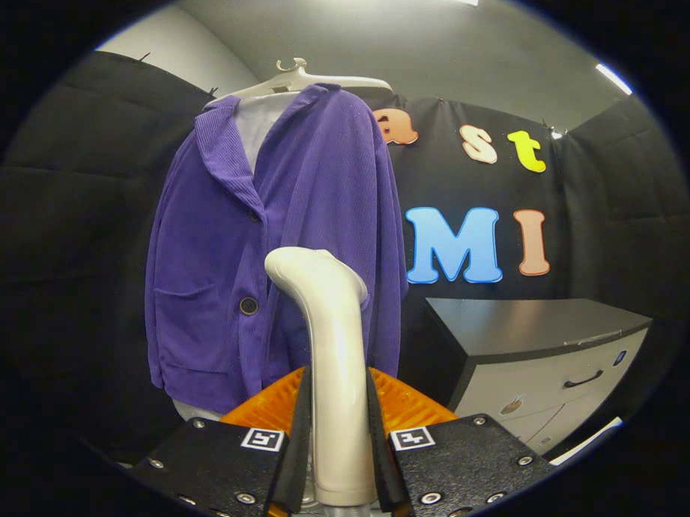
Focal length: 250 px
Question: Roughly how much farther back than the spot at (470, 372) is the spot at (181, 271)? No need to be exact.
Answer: 6 centimeters farther.

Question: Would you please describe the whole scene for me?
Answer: A wide-angle camera looks over a gripper with black and orange parts that is holding a pale, curved object. Behind it, a purple jacket hangs on a light-coloured hanger against dark fabric. To the right are colourful letters on the dark backdrop and a light cabinet with a dark top.

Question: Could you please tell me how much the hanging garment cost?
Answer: Sorry, the photo can't tell me.

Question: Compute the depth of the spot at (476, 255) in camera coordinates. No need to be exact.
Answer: Its depth is about 80 centimeters.

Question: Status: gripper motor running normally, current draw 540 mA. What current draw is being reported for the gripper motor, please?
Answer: The reported current draw is 540 mA.

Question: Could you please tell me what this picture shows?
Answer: The picture shows a gripper holding a smooth cream-coloured object in front of a purple jacket on a hanger, with colourful letters and a cabinet to the right.

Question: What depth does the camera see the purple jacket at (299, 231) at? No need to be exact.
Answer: Somewhere near 27 centimeters.

